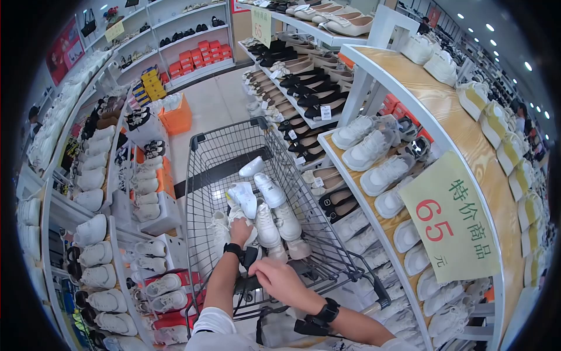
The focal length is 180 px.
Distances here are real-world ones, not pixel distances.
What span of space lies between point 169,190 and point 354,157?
1326mm

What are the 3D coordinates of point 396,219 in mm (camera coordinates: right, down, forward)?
(387, 131, 556)

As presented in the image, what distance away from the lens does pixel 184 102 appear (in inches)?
57.96

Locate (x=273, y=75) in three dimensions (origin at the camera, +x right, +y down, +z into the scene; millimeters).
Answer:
(-84, -582, 841)

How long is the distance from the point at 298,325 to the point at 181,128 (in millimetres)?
1951

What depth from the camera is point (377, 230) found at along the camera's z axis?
549mm

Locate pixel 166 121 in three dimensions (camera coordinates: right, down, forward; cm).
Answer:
(-122.2, -61.5, 140.9)

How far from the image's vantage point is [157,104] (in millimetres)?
1372

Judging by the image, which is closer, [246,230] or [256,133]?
[246,230]

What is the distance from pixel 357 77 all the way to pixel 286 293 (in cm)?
68.7

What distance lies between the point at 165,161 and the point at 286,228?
50.89 inches

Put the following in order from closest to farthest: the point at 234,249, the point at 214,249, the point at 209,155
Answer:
the point at 234,249 < the point at 214,249 < the point at 209,155

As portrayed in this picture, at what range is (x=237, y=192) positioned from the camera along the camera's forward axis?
2.622 ft

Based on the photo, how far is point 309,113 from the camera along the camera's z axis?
0.704 m

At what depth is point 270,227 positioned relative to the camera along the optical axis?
28.63 inches

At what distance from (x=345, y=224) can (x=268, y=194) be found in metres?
0.389

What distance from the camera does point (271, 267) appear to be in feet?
1.002

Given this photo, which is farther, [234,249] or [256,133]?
[256,133]

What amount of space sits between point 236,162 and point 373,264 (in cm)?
137.2

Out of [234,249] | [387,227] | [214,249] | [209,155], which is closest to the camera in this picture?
[234,249]

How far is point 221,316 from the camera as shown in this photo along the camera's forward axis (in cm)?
22.4

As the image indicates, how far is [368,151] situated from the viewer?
58.1 cm

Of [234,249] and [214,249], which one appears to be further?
[214,249]
